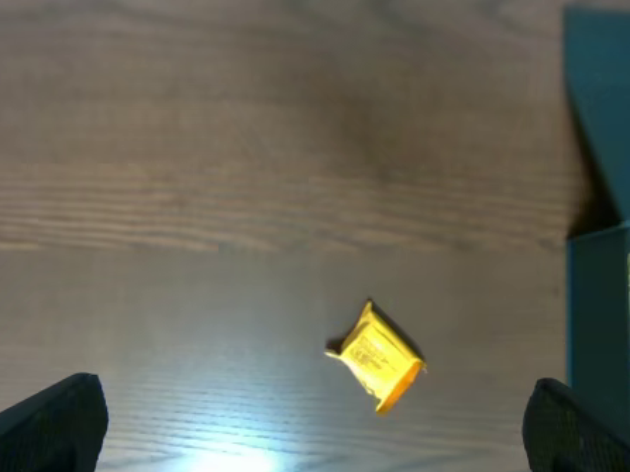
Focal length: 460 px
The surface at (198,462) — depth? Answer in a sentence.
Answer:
Measured from the camera, the surface at (198,462) is 40 cm away.
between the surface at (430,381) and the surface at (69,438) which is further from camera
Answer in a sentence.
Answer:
Measured from the camera, the farther of the surface at (430,381) and the surface at (69,438) is the surface at (430,381).
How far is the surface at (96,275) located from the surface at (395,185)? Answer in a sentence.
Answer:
Going straight from the surface at (96,275) to the surface at (395,185) covers 29 cm.
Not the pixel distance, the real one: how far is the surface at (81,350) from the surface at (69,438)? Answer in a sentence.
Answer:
The actual distance between the surface at (81,350) and the surface at (69,438) is close to 37 cm.
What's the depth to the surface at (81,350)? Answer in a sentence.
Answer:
Measured from the camera, the surface at (81,350) is 41 cm away.
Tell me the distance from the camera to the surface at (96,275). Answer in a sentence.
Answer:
Seen from the camera, the surface at (96,275) lies at a depth of 42 cm.
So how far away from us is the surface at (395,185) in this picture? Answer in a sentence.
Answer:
The surface at (395,185) sits 43 cm from the camera.
